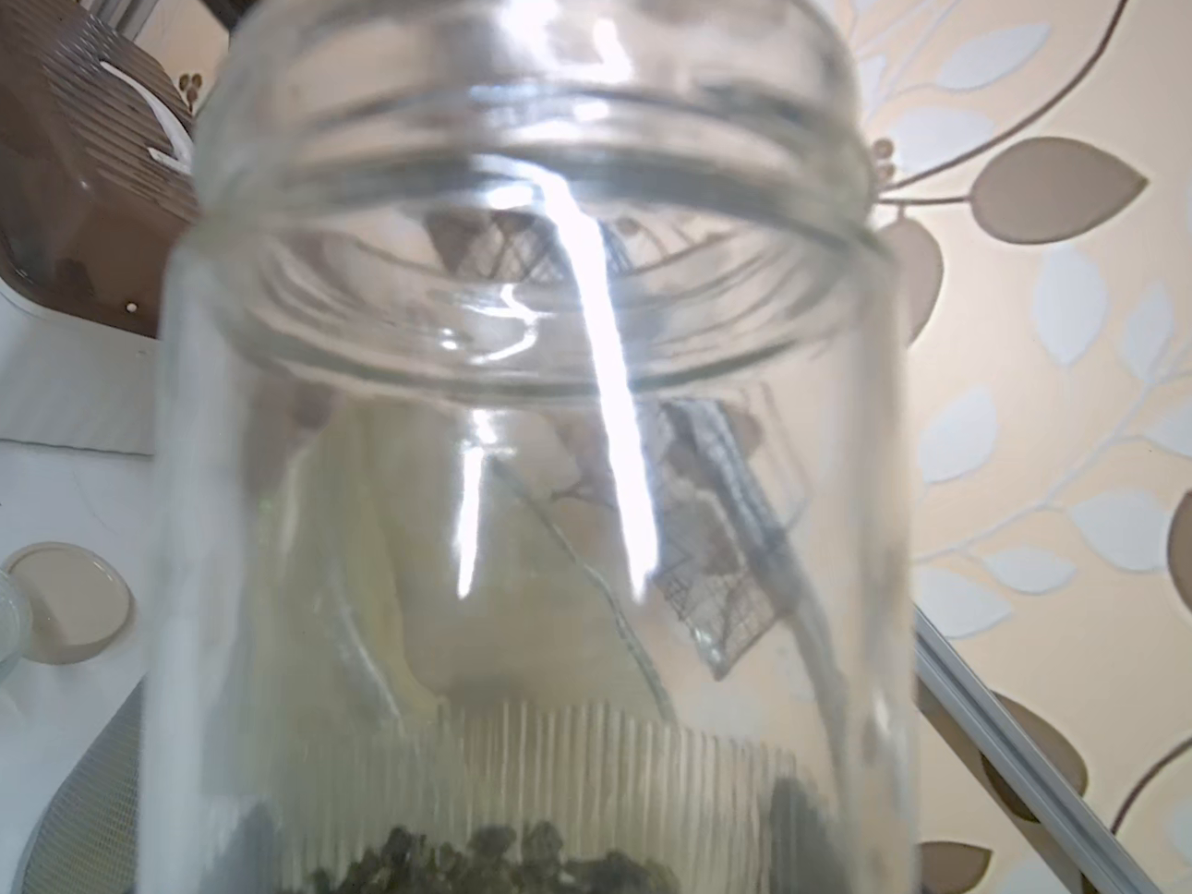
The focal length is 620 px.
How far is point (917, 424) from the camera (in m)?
0.470
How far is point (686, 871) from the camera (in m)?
0.102
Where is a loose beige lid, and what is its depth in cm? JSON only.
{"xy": [69, 604], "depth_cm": 43.8}
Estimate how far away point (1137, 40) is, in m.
0.418
